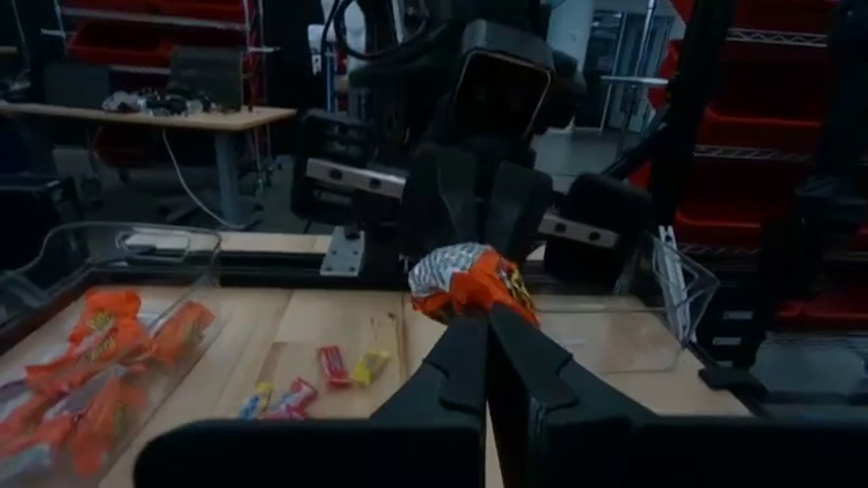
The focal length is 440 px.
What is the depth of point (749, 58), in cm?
122.4
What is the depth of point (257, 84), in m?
2.997
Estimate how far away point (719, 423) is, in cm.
3.5
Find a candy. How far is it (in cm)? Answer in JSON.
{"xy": [467, 282], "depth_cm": 13.2}
